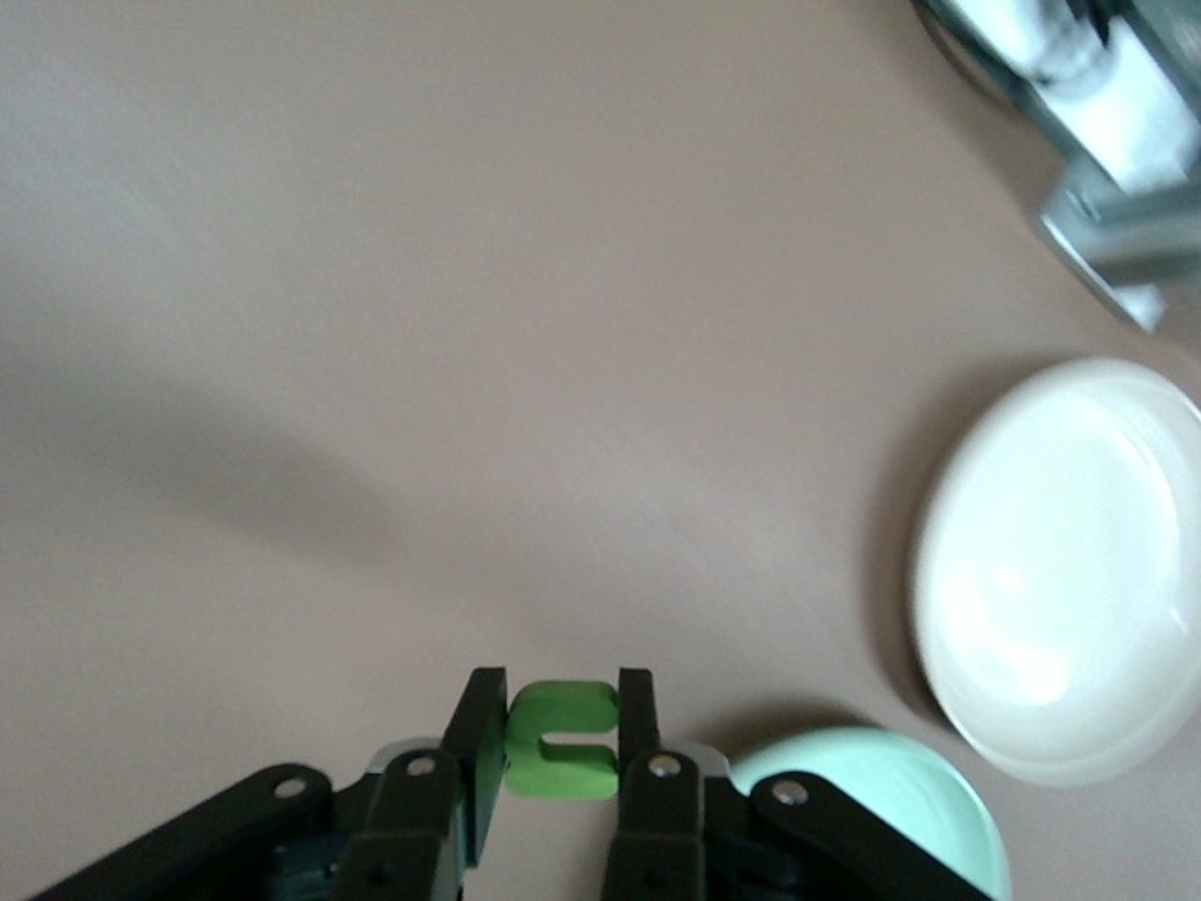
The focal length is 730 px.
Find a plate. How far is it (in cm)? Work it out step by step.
Position in the image: (1057, 573)
Opposite edges: (1056, 366), (1056, 783)
Apparent size = 783 - 366 = 417 px
Real size: about 20.7 cm
Distance from the camera = focal length * real size / apparent size = 730 * 20.7 / 417 = 36.2 cm
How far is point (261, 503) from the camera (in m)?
0.256
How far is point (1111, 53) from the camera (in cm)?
34.6
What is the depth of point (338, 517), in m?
0.264
